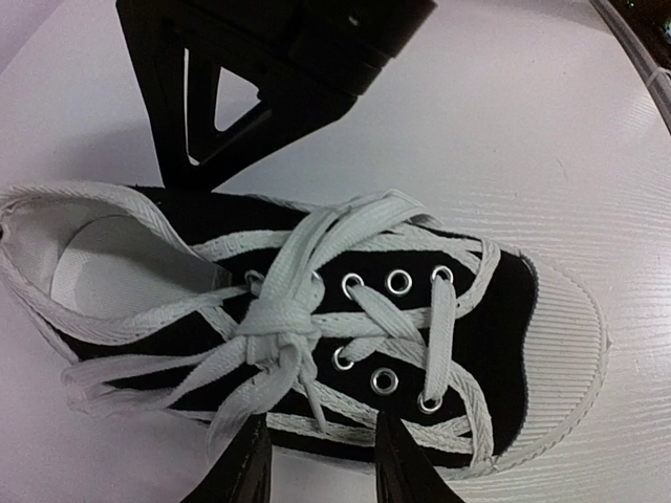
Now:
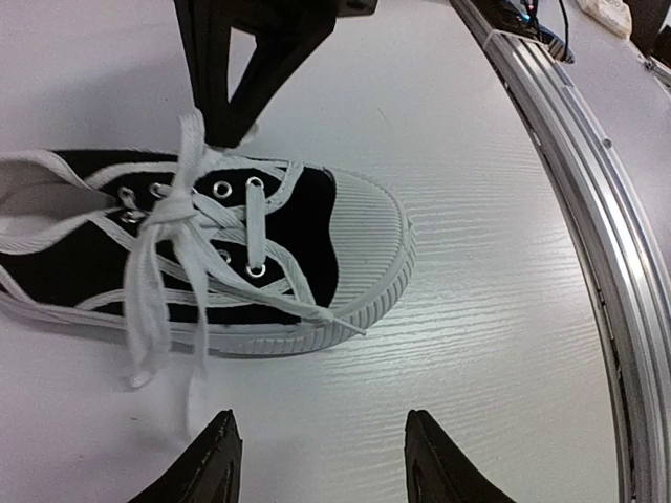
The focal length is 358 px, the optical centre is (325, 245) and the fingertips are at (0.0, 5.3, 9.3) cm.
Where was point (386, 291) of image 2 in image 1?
[569, 430]
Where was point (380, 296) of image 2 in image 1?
[561, 435]
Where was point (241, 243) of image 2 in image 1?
[417, 365]
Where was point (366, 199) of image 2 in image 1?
[569, 307]
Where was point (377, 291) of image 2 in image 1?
[561, 430]
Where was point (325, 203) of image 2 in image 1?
[522, 309]
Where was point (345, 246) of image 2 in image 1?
[539, 373]
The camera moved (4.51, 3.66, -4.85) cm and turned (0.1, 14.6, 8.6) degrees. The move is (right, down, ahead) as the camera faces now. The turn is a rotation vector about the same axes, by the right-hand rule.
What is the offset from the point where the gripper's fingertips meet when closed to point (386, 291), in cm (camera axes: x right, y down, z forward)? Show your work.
In image 1: (569, 430)
Lens distortion: too large to triangulate
Depth by eye ~ 17.3 cm
Right of the camera = (x - centre x) * depth / focal length = (386 - 325) * 17.3 / 358 = 2.9 cm
Down from the camera = (y - centre y) * depth / focal length = (291 - 245) * 17.3 / 358 = 2.2 cm
Offset = (right, down, depth) - fingertips = (2.9, 2.2, 17.3) - (0.0, 5.3, 9.3) = (2.9, -3.1, 8.0) cm
Between the fingers? no
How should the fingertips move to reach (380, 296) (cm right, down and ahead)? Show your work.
In image 1: (561, 435)
Lens distortion: too large to triangulate
Depth by eye ~ 17.1 cm
Right of the camera = (x - centre x) * depth / focal length = (380 - 325) * 17.1 / 358 = 2.6 cm
Down from the camera = (y - centre y) * depth / focal length = (296 - 245) * 17.1 / 358 = 2.4 cm
Offset = (right, down, depth) - fingertips = (2.6, 2.4, 17.1) - (0.0, 5.3, 9.3) = (2.6, -2.9, 7.8) cm
Between the fingers? no
